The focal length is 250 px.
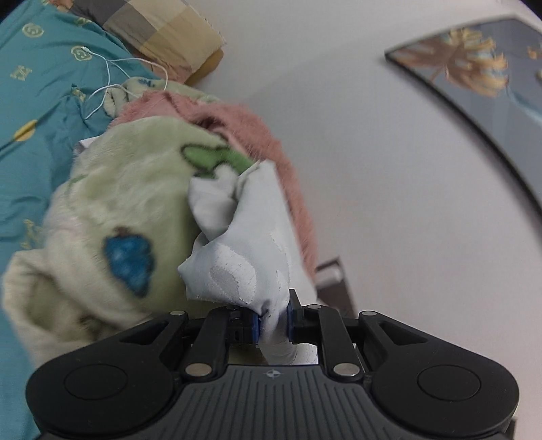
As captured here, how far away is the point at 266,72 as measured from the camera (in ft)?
3.379

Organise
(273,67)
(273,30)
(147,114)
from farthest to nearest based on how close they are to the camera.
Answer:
(273,67), (273,30), (147,114)

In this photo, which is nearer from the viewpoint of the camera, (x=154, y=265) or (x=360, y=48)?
(x=154, y=265)

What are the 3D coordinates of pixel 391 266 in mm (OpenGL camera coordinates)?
(264, -66, -523)

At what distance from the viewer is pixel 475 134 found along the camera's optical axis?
1.611 ft

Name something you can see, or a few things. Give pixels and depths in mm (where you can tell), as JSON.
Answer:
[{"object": "checked pillow", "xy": [159, 30]}, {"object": "bed", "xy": [40, 112]}, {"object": "fluffy green blanket", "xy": [112, 216], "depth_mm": 206}, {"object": "white cloth", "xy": [244, 250]}, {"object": "pink blanket", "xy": [244, 125], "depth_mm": 388}]

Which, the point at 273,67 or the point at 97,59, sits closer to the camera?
the point at 97,59

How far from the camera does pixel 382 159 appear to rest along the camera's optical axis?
627 mm

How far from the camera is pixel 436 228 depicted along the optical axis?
493 mm

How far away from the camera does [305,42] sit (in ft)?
3.003

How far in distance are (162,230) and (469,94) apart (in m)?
0.866

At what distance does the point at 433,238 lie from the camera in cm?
49.0

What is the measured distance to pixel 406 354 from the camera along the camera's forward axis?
62 millimetres

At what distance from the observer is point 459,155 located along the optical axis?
20.00 inches

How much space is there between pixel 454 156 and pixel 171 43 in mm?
948

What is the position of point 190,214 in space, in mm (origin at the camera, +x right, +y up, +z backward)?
(-74, 21, -216)

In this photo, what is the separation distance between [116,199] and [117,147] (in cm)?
8.9

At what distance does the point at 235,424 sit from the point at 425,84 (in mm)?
939
